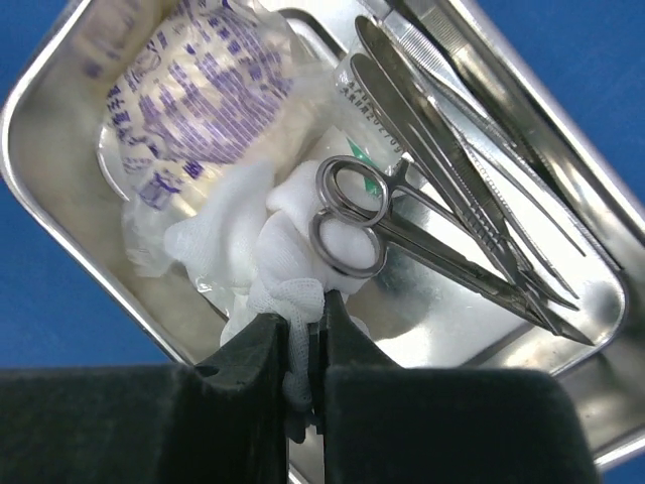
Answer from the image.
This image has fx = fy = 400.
est. distance the surface at column 312, row 191 to the surface at column 493, row 442: 12 cm
the surface at column 525, row 173 depth (from camera): 15 cm
the surface at column 557, row 224 to the surface at column 279, row 275 straight line: 11 cm
the surface at column 465, row 108 → the surface at column 421, row 139 length: 2 cm
farther from camera (the surface at column 421, row 139 vs the surface at column 279, row 275): The surface at column 421, row 139
